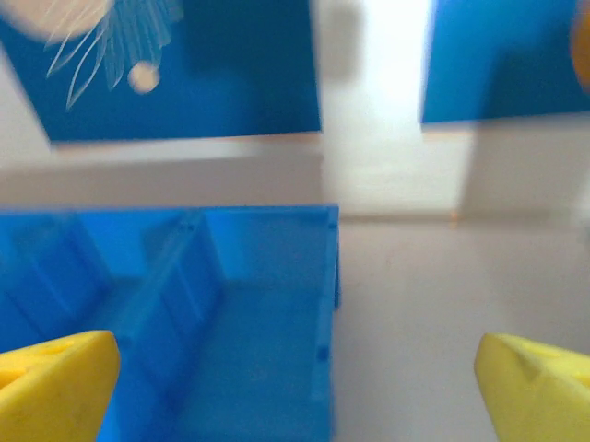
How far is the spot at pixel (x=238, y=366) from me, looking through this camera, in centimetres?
It's about 34.5 cm away.
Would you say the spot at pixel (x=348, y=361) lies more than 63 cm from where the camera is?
no
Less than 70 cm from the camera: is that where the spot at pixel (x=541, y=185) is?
yes
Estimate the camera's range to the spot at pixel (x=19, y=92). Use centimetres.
Around 50.3 cm.
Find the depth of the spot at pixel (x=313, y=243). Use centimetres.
It's 38.2 cm away.
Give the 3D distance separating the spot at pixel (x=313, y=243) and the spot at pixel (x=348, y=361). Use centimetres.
Around 12.1 cm.
